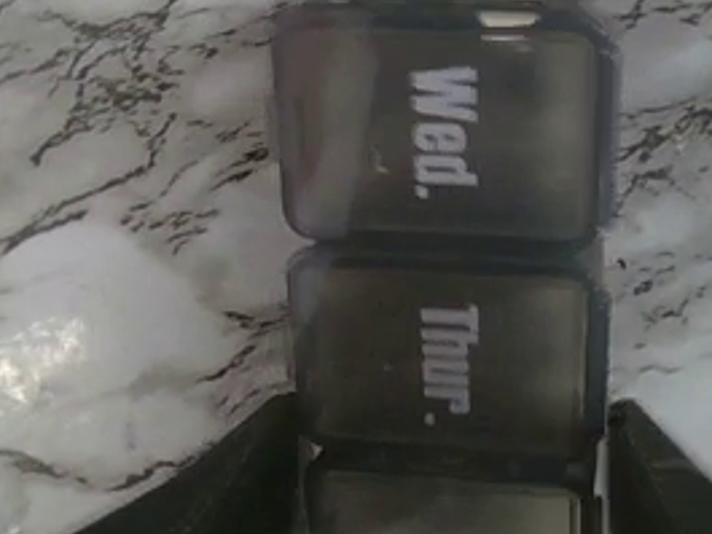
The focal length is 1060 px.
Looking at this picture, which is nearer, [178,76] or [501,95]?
[501,95]

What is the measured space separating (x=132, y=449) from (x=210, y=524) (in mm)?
64

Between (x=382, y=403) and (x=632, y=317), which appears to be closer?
(x=382, y=403)

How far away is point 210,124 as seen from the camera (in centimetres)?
14.7

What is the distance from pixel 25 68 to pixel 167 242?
0.03 metres

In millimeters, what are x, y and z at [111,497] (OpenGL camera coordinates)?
(-37, -35, -166)

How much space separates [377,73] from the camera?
120 millimetres

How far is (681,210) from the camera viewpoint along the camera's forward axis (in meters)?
0.16

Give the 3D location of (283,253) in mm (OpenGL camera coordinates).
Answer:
(-10, 2, -154)

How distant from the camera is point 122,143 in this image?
0.482 feet

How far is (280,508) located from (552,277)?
4.4cm

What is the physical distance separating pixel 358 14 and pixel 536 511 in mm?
64

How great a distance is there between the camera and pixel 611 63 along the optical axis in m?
0.12

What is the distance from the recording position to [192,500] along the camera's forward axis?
0.11 m

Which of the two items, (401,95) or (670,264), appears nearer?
(401,95)

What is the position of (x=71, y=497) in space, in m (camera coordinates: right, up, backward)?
(-0.042, -0.035, -0.165)

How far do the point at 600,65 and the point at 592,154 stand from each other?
0.39 inches

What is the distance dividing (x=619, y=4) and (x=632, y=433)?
61 millimetres

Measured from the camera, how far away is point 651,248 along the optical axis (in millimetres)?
158

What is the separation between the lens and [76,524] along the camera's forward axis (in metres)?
0.17

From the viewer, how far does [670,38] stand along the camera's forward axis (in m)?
0.15
